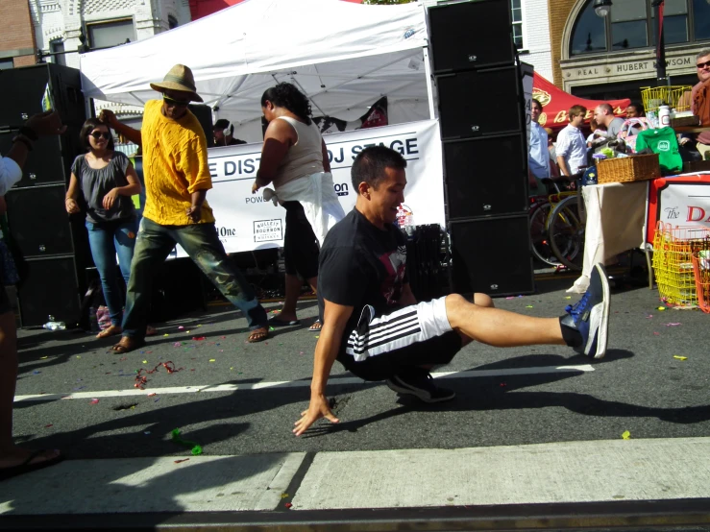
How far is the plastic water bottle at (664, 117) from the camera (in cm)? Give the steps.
Edges: (664, 104), (664, 127)
Actual span ≈ 22.5 cm
Span in the image = 127 - 104 = 23 px
Focal length ≈ 720 px
Distance from the camera = focal length * actual span / span in the image = 720 * 22.5 / 23 = 704.3 cm
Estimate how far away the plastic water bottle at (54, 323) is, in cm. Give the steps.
Edges: (48, 319), (66, 329)
Actual span ≈ 21.0 cm
Span in the image = sqrt((66 - 48)^2 + (329 - 319)^2) = 21 px
Distance from the camera = focal length * actual span / span in the image = 720 * 21.0 / 21 = 720.0 cm
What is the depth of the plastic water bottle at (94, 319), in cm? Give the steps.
Edges: (92, 306), (95, 333)
Actual span ≈ 26.5 cm
Span in the image = sqrt((95 - 92)^2 + (333 - 306)^2) = 27 px
Distance from the camera = focal length * actual span / span in the image = 720 * 26.5 / 27 = 706.7 cm
